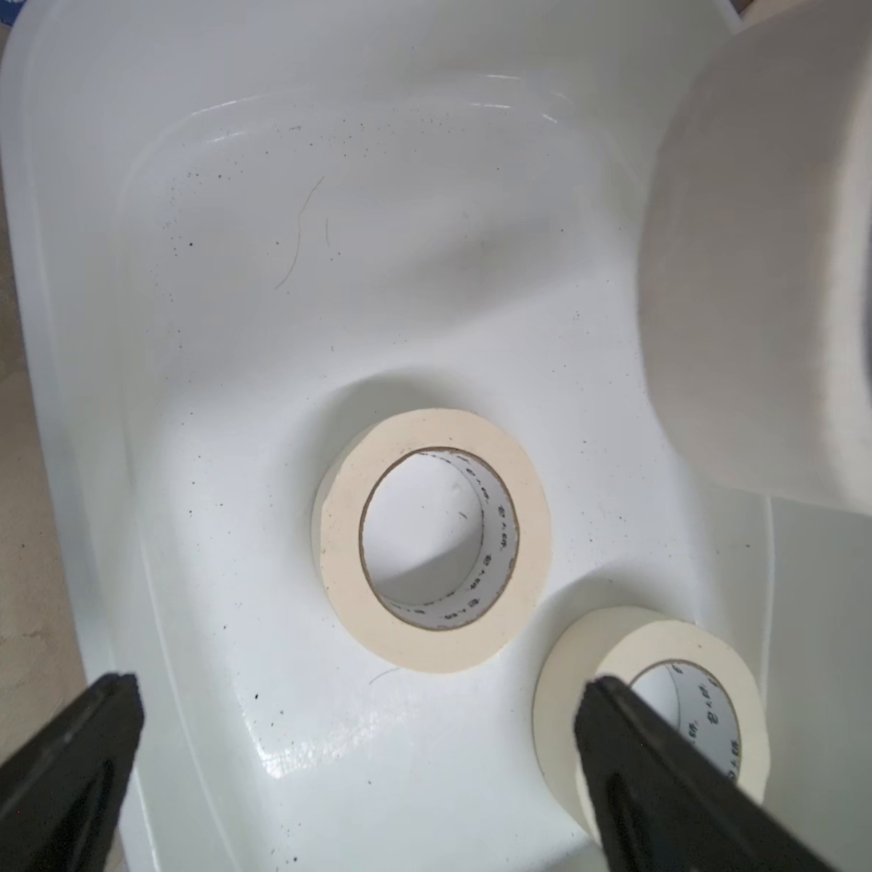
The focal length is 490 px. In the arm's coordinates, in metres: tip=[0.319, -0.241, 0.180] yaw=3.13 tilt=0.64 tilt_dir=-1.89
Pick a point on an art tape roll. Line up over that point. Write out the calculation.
Art tape roll: at (447, 634)
Where the gripper would land: (302, 575)
Offset right in the picture ≈ 0.063 m
Offset up in the picture ≈ -0.021 m
Picture right, in the arm's axes = (cos(yaw), sin(yaw)) = (cos(3.13), sin(3.13)) = (-1.000, 0.012)
Picture up, in the arm's axes = (-sin(yaw), cos(yaw)) = (-0.012, -1.000)
Move = offset right · picture right + offset up · picture up = 0.063 · (-1.000, 0.012) + (-0.021) · (-0.012, -1.000) = (-0.063, 0.022) m
Goal = tip + move = (0.319, -0.241) + (-0.063, 0.022) = (0.256, -0.219) m
Distance to move = √((-0.063)² + 0.022²) = 0.067 m
Already lined up (within 0.02 m)? 0.067 ≥ 0.02, so no
